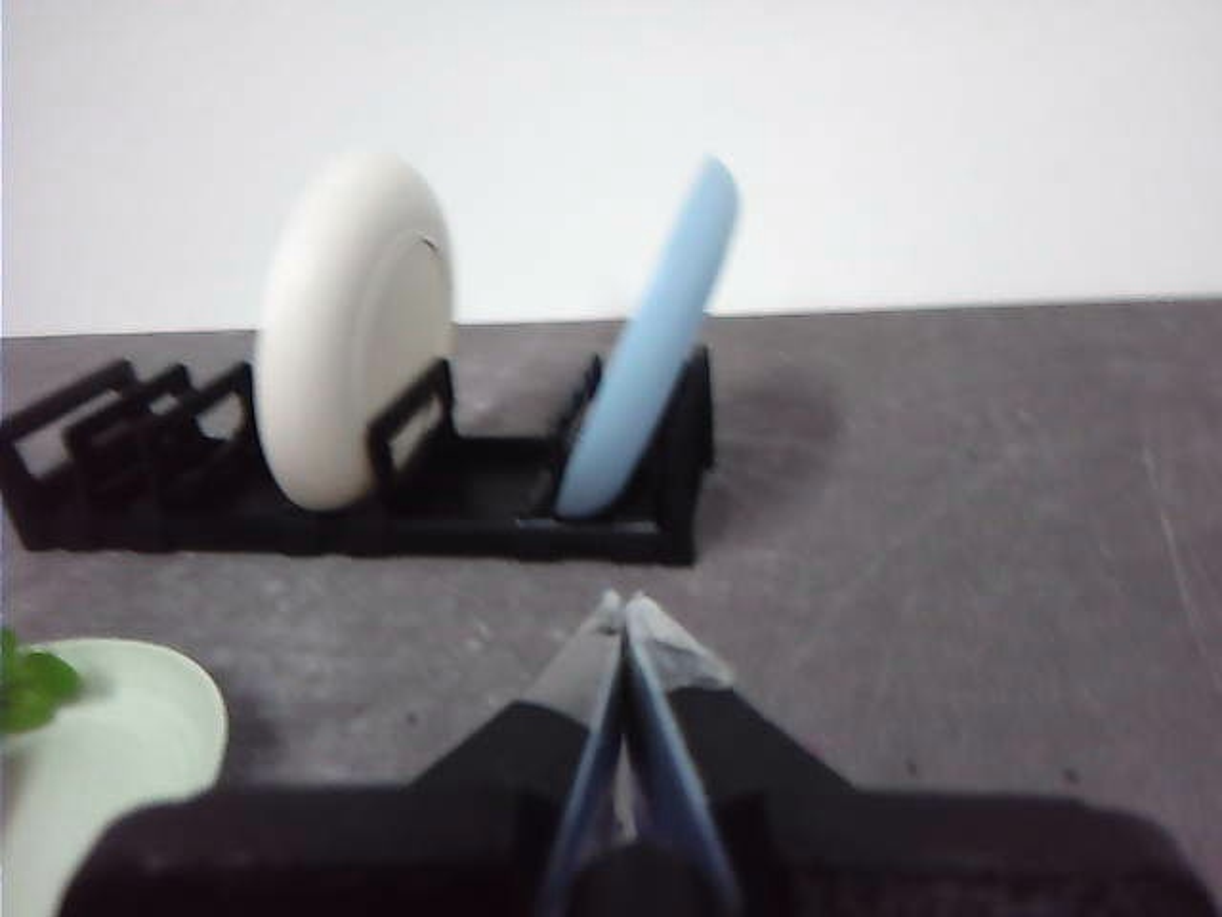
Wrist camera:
<question>how long is the blue plate near <659, 344>
Use inches.</question>
<answer>6.9 inches</answer>
<question>Next, the distance between the blue plate near <659, 344> and the green plate near <117, 746>. Use inches.</question>
<answer>11.0 inches</answer>
